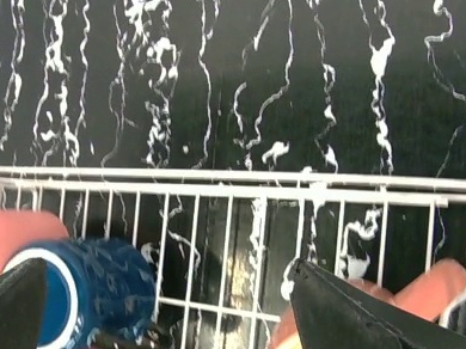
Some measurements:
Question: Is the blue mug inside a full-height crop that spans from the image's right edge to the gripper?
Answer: no

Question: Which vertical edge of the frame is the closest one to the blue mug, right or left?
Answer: left

